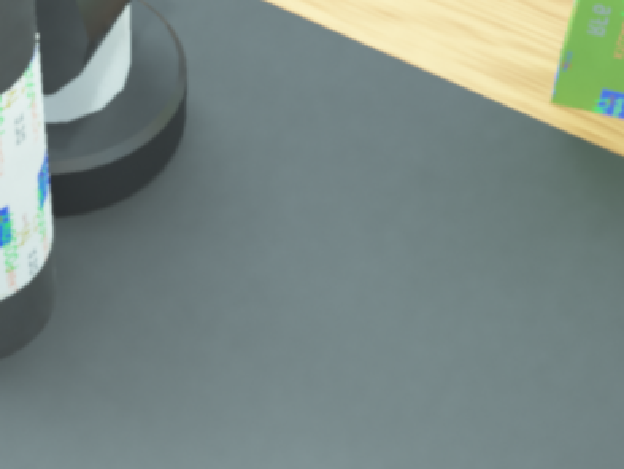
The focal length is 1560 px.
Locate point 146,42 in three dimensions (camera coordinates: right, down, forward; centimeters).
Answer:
(-7.7, -9.0, 72.7)

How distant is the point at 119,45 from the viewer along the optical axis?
0.69 m

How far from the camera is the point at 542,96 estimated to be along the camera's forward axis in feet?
2.54

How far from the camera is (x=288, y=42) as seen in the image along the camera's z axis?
785 millimetres

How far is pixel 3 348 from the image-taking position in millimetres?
647

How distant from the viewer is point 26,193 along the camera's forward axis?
23.25 inches

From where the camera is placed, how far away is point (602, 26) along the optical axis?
2.381 ft

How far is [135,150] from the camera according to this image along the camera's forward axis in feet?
2.26

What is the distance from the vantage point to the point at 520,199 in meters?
0.73

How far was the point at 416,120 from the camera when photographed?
29.80 inches
